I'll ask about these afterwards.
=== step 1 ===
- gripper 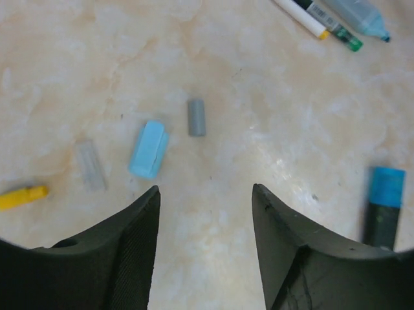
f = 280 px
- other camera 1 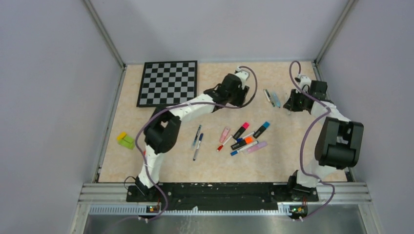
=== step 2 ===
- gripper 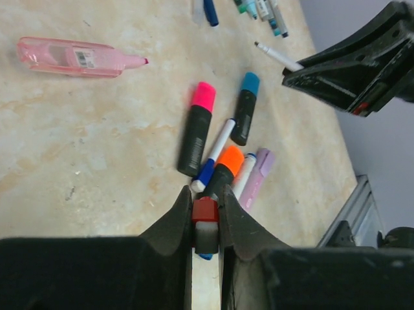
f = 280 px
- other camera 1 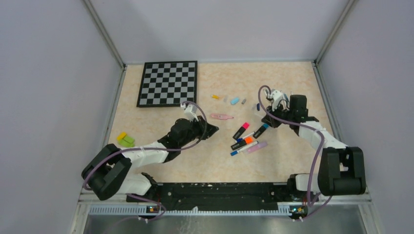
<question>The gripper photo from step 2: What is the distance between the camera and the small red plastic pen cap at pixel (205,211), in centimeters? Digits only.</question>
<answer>11.5</answer>
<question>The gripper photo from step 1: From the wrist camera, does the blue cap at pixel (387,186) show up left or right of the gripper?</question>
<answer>right</answer>
